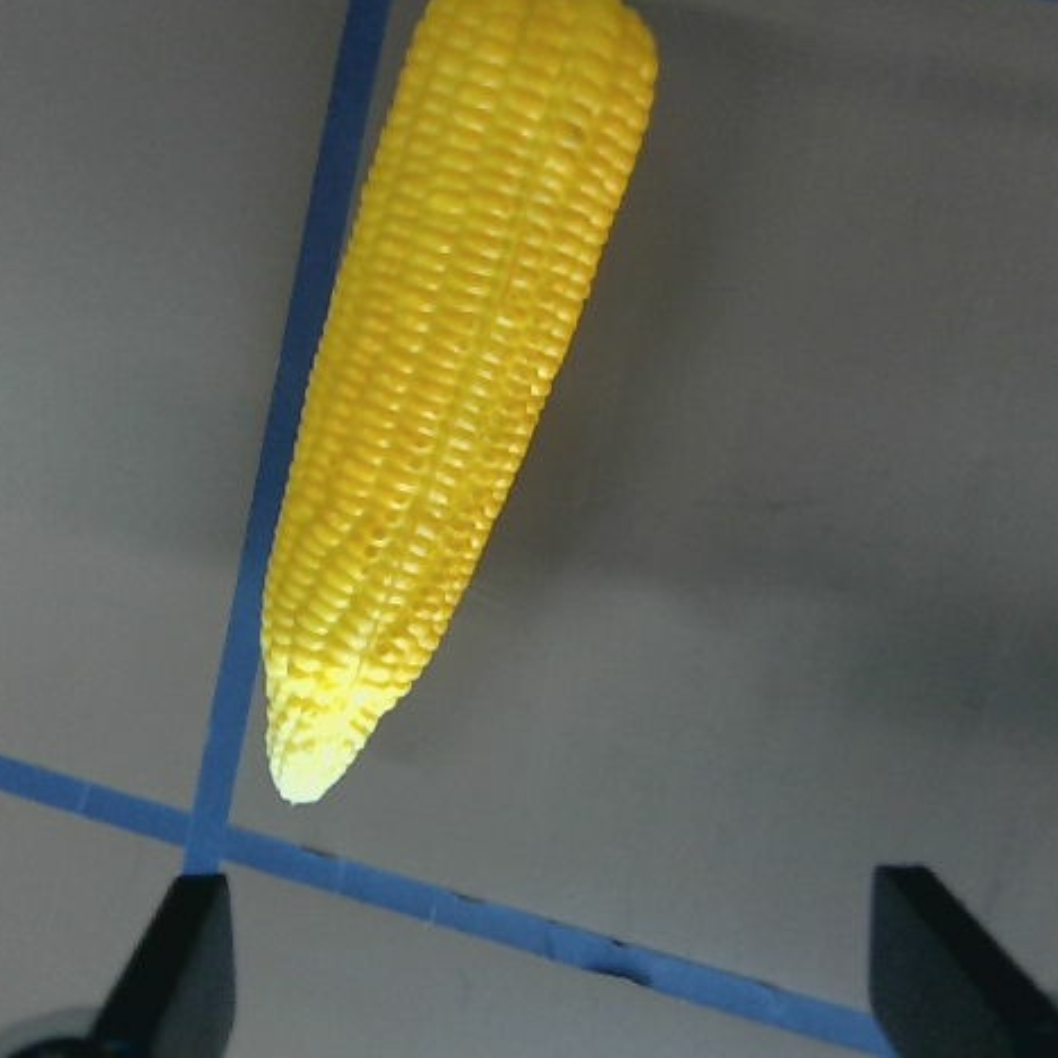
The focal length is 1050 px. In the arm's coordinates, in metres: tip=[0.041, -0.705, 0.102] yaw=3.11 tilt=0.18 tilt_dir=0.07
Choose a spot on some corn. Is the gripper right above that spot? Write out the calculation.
Corn: at (512, 136)
Going straight down, the gripper lands at: (582, 704)
Offset right in the image ~ -0.011 m
Offset up in the image ~ 0.126 m
Image right, in the arm's axes = (cos(yaw), sin(yaw)) = (cos(3.11), sin(3.11)) = (-1.000, 0.032)
Image up, in the arm's axes = (-sin(yaw), cos(yaw)) = (-0.032, -1.000)
Move = offset right * image right + offset up * image up = -0.011 * (-1.000, 0.032) + 0.126 * (-0.032, -1.000) = (0.007, -0.126) m
New position = tip + move = (0.041, -0.705) + (0.007, -0.126) = (0.048, -0.831) m
Distance to move = sqrt(0.007**2 + (-0.126)**2) = 0.126 m
Lined up (within 0.02 m)? 0.126 >= 0.02, so no
